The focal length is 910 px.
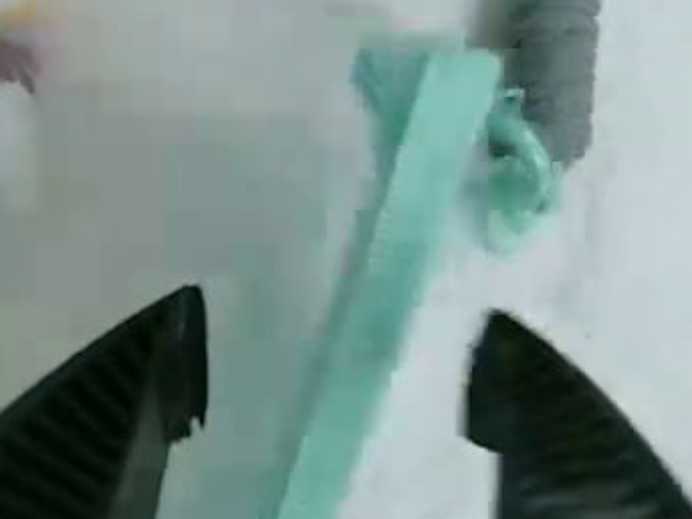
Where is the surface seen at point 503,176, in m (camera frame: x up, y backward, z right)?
(0.017, -0.183, 0.031)

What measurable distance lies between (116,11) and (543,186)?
3.51 inches

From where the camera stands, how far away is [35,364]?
0.538 feet

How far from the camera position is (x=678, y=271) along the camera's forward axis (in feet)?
0.621

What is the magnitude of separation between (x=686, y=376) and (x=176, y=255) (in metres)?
0.105

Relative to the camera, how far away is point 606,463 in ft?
0.359

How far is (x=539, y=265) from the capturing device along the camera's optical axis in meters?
0.183

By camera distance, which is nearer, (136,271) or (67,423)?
(67,423)

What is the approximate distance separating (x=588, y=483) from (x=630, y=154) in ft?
0.322

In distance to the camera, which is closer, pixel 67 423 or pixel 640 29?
pixel 67 423

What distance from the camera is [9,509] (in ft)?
0.293

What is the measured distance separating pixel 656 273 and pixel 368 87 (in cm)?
6.9

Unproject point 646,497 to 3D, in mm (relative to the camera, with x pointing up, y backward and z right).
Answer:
(-26, -104, 33)

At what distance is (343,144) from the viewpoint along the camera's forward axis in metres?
0.176

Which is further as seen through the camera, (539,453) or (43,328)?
(43,328)

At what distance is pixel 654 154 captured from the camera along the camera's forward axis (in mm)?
188

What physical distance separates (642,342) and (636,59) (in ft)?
0.187

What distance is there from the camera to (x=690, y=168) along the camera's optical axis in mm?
190

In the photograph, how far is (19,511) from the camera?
89mm

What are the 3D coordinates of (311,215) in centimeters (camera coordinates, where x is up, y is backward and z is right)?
(0.9, -17.4, -0.7)

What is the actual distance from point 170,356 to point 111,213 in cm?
5.5
